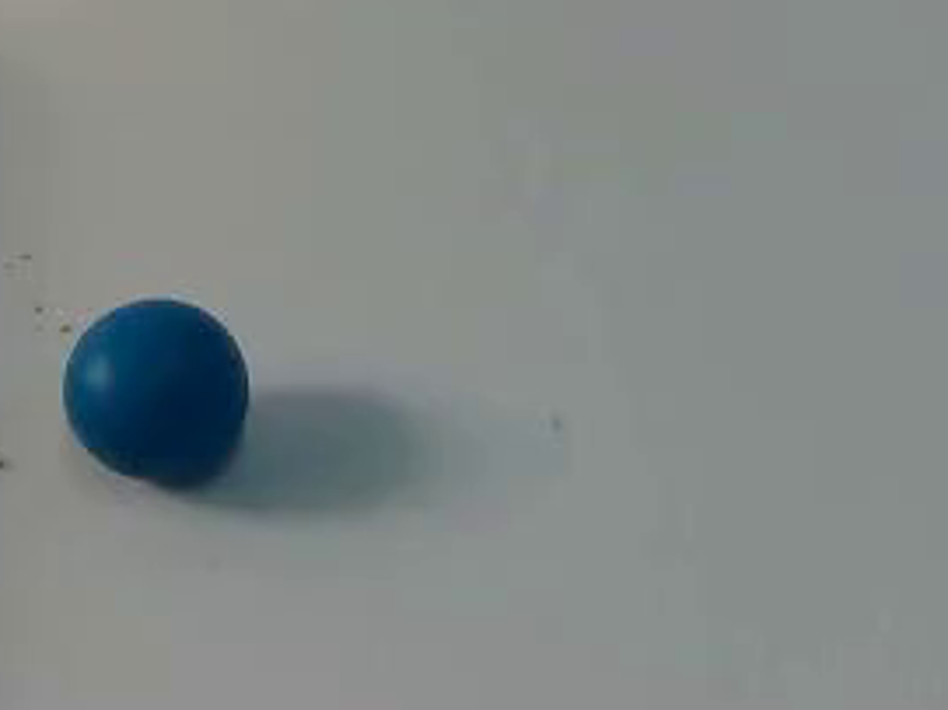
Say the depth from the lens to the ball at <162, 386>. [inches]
18.0 inches

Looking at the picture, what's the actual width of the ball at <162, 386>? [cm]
4.0 centimetres

